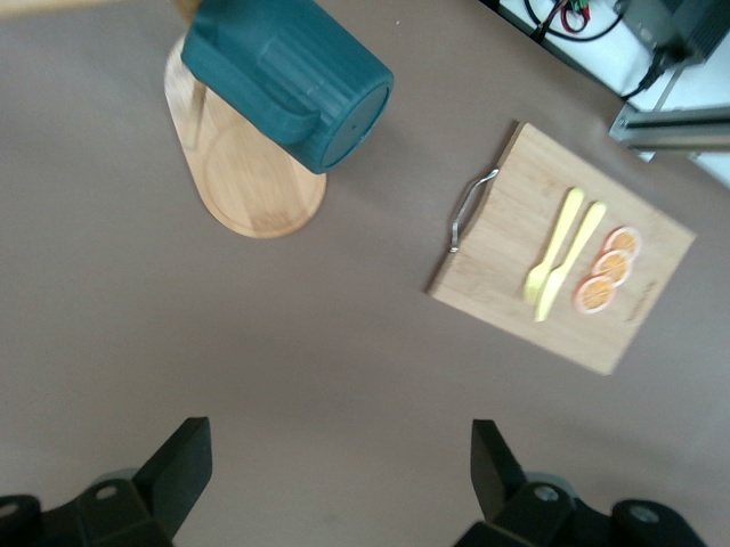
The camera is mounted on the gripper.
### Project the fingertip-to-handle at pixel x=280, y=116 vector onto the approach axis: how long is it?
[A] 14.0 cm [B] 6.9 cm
B

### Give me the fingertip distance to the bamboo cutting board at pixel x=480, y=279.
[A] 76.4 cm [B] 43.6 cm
B

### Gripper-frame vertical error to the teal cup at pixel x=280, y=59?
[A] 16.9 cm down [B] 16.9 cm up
B

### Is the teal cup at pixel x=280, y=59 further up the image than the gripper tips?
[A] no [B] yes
B

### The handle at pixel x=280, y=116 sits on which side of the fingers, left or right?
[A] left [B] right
A

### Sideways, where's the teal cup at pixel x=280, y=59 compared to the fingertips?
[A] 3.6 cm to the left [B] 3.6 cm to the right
A

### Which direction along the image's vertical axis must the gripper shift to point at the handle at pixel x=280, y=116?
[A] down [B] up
B

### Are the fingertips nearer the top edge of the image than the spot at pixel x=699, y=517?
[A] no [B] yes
B

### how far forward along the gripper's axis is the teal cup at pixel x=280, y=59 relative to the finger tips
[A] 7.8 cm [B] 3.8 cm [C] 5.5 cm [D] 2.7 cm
A

